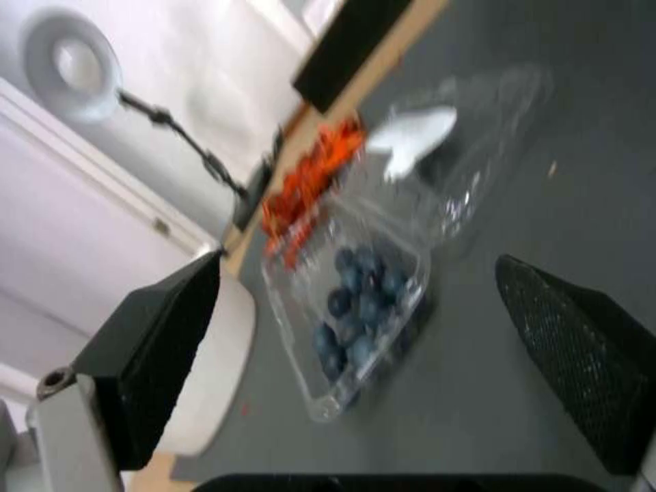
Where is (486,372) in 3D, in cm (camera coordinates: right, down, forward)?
(8.1, 4.8, 17.0)

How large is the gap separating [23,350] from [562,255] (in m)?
1.204

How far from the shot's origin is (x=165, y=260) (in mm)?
1003

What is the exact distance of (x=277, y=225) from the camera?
50.1cm

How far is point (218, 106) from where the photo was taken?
0.889m

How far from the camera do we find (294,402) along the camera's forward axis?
307 millimetres

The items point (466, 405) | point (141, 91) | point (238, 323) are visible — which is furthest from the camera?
point (141, 91)

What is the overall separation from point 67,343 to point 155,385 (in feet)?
3.957

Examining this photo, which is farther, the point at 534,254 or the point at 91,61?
the point at 91,61

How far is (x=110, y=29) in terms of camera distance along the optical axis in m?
0.804

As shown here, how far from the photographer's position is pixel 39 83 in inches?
20.48

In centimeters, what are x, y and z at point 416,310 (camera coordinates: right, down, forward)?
(6.0, 3.2, 22.7)

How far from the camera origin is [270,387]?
1.177ft

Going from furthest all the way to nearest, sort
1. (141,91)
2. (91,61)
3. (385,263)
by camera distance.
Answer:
1. (141,91)
2. (91,61)
3. (385,263)

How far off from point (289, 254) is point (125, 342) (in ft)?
1.148

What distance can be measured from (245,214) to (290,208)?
13.33 inches

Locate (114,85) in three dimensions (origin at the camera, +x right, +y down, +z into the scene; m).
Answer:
(-0.369, -0.211, 0.566)

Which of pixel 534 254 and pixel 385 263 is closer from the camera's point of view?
pixel 534 254

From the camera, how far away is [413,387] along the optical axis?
20.3 centimetres

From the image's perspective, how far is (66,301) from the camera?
3.344 ft

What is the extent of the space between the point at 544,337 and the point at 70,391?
11.6 cm

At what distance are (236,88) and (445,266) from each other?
0.761 metres

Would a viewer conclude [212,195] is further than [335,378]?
Yes
